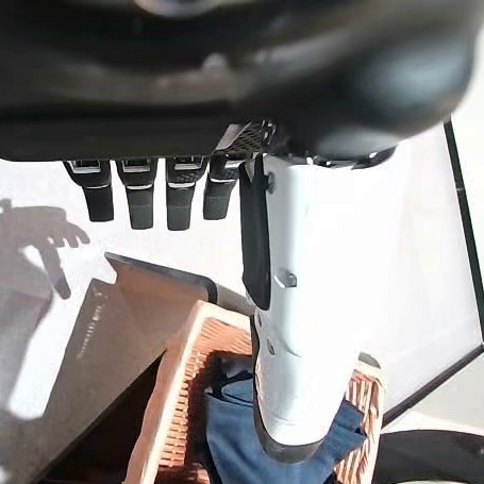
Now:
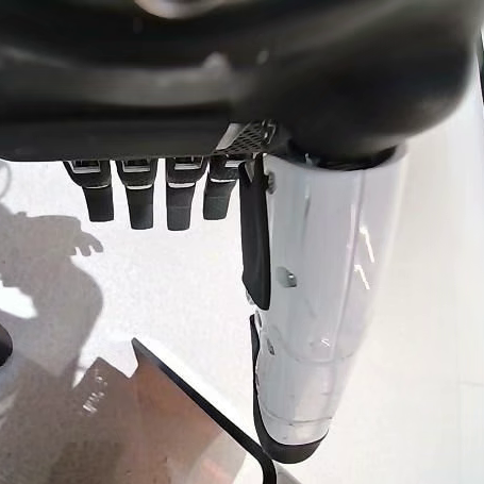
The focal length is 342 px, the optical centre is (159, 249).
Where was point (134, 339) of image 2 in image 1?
[108, 253]
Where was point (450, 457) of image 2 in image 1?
[413, 281]
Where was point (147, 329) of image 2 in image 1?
[115, 241]
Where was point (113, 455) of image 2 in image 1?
[117, 351]
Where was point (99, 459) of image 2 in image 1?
[106, 356]
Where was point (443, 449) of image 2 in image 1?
[406, 275]
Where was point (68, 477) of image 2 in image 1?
[84, 377]
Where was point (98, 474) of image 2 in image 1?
[109, 369]
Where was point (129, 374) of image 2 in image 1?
[111, 284]
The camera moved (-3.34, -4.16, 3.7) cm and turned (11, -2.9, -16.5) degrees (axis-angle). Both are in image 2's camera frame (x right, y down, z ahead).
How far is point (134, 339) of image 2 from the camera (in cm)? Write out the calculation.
Same point in image 1: (108, 253)
Lens distortion: small
With the camera's turn undone = (108, 253) rotated by (-11, 2.9, 16.5) degrees = (116, 306)
Parallax in y = 306 − 339 = -33 px
Pixels from centre = 306 − 249 = 57 px
Depth = (focal length × move down − pixels from centre × move ahead) / parallax = (342 × (-4.16) − 57 × 3.7) / (-33) = (-1422.72 − 210.9) / (-33) = -1633.62 / (-33) = 49.5 cm
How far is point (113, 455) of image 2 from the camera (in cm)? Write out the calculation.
Same point in image 1: (117, 351)
Lens distortion: small
With the camera's turn undone = (117, 351) rotated by (-11, 2.9, 16.5) degrees = (93, 410)
Parallax in y = 410 − 455 = -45 px
Pixels from centre = 410 − 249 = 161 px
Depth = (focal length × move down − pixels from centre × move ahead) / parallax = (342 × (-4.16) − 161 × 3.7) / (-45) = (-1422.72 − 595.7) / (-45) = -2018.42 / (-45) = 44.9 cm
